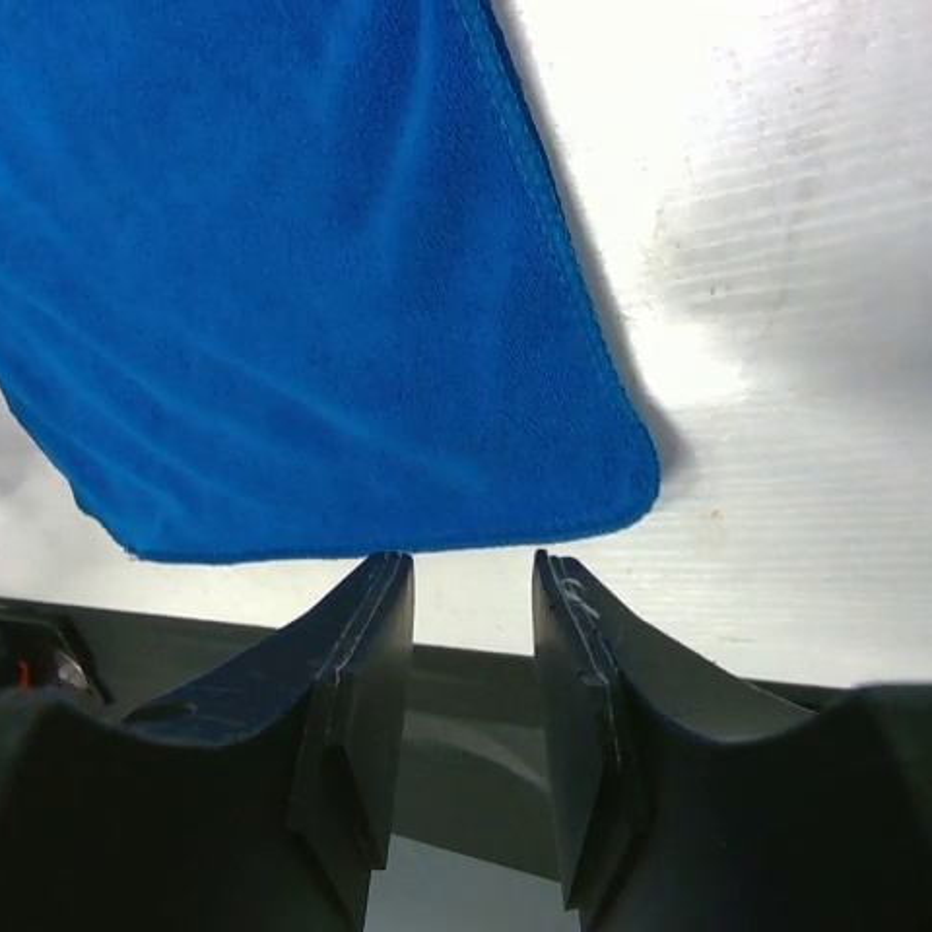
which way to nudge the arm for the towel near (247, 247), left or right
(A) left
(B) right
A
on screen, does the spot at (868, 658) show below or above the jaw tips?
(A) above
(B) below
B
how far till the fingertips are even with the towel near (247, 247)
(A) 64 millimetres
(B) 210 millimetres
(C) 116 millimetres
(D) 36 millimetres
C
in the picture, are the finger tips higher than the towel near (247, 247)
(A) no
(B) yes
A
